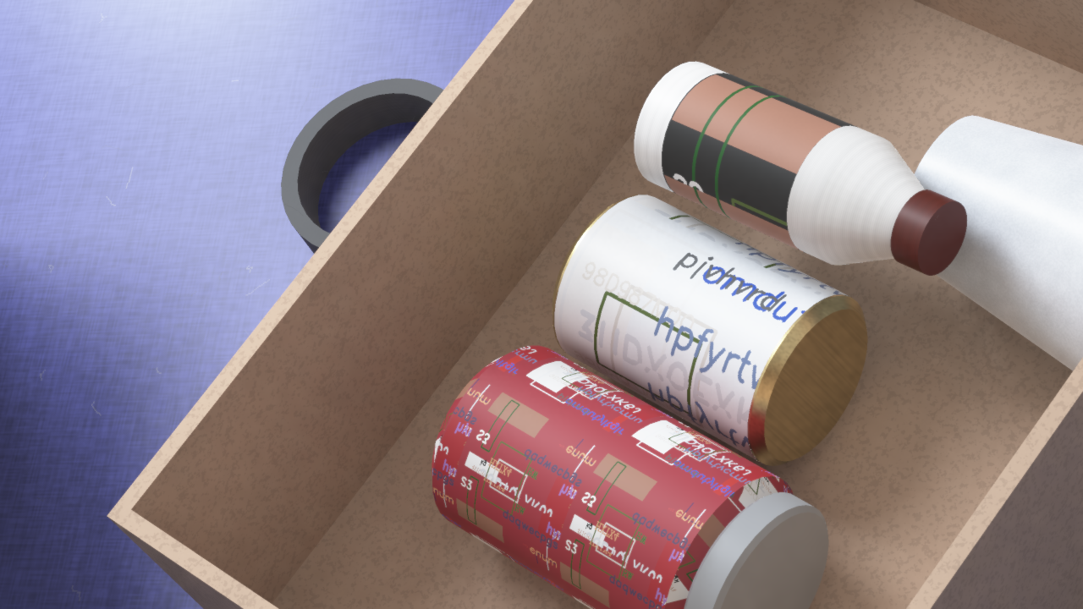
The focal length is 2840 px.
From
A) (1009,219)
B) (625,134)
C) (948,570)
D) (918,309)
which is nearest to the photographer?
(948,570)

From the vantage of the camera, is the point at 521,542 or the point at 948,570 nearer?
the point at 948,570

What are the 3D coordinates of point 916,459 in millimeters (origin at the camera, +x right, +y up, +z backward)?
(149, -62, -1128)

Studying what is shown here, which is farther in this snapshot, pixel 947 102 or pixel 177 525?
pixel 947 102

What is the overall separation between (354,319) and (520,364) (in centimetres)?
7.7

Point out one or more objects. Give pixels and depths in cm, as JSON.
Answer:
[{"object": "bottle", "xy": [792, 172], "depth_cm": 108.4}, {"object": "jar", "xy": [618, 495], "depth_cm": 107.0}]

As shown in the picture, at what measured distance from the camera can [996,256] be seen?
1080 millimetres

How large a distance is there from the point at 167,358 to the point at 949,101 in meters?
0.365

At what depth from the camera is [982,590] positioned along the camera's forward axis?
99.5 cm

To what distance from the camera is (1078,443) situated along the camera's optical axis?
1005 mm

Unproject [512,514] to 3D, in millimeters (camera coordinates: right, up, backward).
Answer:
(-11, -81, -1097)

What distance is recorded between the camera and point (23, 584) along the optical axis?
124.1 centimetres

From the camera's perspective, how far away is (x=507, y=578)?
1161mm

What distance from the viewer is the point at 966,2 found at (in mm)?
1205

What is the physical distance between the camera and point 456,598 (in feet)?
3.819

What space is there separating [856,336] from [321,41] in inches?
13.48

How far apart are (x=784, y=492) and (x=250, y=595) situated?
20.4 cm

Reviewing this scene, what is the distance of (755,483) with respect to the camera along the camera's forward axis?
1.067 meters
